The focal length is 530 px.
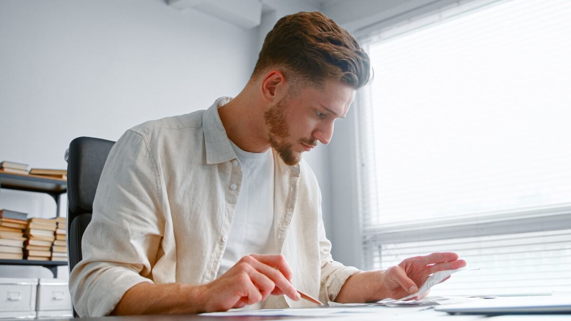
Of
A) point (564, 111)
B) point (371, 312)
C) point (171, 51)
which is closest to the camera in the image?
point (371, 312)

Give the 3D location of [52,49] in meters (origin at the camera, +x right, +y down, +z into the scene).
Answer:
(-1.27, -0.61, 2.89)

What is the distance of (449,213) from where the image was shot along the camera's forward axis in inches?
123

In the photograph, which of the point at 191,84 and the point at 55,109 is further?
the point at 191,84

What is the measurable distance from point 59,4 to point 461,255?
8.82 feet

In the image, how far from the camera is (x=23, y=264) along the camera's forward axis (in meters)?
2.55

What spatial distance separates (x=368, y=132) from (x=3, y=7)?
229 cm

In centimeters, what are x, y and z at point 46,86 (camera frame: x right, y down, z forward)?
(-128, -40, 283)

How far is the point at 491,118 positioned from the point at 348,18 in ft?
4.24

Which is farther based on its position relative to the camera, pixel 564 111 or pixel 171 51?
pixel 171 51

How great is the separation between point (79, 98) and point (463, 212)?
2.28 metres

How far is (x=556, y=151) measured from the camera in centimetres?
278

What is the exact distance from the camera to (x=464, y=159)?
310 cm

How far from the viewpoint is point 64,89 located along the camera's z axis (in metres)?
2.89

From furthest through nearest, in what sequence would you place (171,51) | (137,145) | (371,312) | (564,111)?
(171,51)
(564,111)
(137,145)
(371,312)

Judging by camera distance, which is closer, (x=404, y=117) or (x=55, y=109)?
(x=55, y=109)

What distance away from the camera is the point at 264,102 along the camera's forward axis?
4.51 feet

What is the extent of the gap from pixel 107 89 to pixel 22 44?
0.49 metres

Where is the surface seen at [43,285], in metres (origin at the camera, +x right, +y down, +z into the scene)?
(-1.08, 0.56, 2.37)

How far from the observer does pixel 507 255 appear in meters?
2.89

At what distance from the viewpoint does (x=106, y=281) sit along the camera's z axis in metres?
0.88

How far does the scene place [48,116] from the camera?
2.81m

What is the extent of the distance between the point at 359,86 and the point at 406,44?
2309 mm
